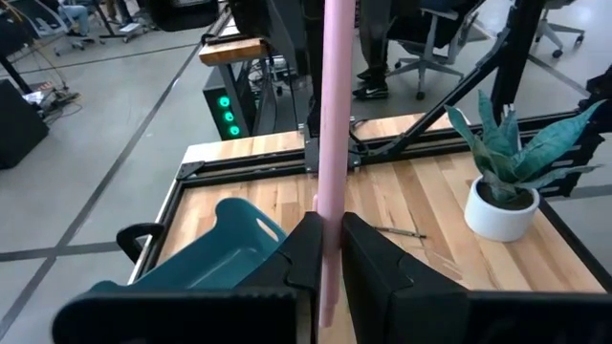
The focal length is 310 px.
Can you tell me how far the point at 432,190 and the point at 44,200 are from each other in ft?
9.460

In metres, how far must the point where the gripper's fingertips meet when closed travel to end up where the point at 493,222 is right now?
0.490

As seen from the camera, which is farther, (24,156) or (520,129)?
(24,156)

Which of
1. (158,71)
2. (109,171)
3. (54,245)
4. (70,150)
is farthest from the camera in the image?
(158,71)

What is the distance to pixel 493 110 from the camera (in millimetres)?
639

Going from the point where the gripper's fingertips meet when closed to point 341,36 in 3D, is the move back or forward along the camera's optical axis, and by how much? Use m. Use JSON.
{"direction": "back", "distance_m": 0.021}

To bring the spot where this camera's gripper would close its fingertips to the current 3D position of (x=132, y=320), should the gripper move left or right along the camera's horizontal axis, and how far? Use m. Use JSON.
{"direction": "left", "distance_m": 0.030}

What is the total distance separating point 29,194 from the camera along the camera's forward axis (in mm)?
2468

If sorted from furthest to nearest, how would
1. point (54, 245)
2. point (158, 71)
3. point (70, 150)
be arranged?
point (158, 71) > point (70, 150) > point (54, 245)

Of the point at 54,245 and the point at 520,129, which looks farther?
the point at 54,245

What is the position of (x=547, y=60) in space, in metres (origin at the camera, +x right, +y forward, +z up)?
(2.180, 2.789, 1.041)

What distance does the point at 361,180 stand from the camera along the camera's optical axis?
27.13 inches

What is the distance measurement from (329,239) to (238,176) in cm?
66.9

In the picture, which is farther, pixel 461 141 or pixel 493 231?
pixel 461 141

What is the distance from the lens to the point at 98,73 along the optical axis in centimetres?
442.2

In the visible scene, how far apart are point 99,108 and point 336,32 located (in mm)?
4266

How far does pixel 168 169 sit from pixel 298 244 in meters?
2.580

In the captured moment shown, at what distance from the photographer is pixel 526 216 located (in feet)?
1.573

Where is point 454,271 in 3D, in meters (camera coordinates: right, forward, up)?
(0.235, 0.494, -0.156)

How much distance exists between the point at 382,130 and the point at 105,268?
5.885 ft

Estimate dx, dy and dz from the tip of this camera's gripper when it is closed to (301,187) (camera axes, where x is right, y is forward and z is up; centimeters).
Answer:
(-2.5, 59.1, -1.0)

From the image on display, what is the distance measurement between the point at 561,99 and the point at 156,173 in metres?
3.157

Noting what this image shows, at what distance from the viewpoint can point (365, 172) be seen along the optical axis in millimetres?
707

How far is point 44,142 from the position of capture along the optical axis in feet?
10.205

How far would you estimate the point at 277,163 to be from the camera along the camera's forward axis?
765mm

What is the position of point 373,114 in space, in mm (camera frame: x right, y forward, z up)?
(529, 2513, 493)

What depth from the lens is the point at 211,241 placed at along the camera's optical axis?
1.802 feet
